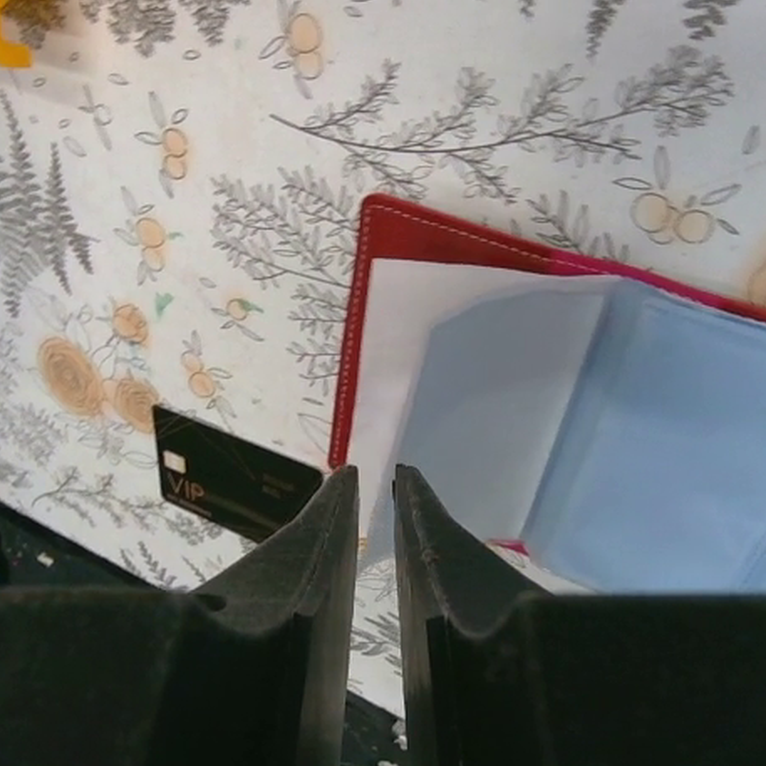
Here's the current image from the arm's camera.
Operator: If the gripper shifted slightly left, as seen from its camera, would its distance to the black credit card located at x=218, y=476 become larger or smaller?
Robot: smaller
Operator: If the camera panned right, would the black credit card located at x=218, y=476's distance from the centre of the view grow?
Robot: yes
